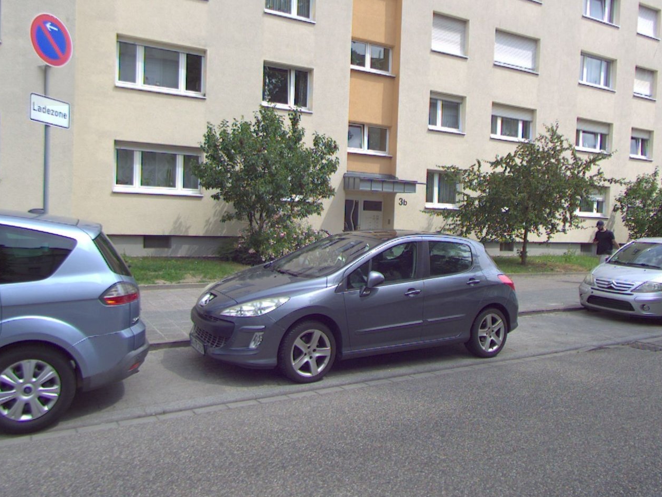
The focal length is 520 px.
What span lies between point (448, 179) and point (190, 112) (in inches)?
344

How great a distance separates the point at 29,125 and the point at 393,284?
9227 millimetres

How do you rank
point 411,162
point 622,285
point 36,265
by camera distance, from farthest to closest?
point 411,162
point 622,285
point 36,265

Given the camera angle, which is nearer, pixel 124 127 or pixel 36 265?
pixel 36 265

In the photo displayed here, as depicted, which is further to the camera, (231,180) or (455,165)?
(455,165)

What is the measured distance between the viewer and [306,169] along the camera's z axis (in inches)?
565

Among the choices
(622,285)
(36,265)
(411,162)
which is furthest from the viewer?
(411,162)

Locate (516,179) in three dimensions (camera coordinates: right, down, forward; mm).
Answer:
(5967, -2133, 16826)

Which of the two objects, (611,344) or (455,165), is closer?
(611,344)

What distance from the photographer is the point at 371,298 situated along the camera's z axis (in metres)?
5.61

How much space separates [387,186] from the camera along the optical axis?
17.1 metres

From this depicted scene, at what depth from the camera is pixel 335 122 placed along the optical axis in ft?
56.5

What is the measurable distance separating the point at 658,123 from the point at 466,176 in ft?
46.3

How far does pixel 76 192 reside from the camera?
44.9ft

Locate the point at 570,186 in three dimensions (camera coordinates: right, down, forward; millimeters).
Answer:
(7604, -1878, 16640)

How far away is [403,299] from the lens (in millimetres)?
5721

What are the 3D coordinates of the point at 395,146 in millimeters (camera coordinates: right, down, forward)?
(2278, -3472, 18434)

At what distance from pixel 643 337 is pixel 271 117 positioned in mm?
9705

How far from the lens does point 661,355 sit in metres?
6.94

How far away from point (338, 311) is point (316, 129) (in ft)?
40.2

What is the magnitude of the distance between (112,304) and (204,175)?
9.13 metres

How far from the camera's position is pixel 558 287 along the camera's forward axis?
1274cm

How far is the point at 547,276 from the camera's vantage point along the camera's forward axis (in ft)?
49.8
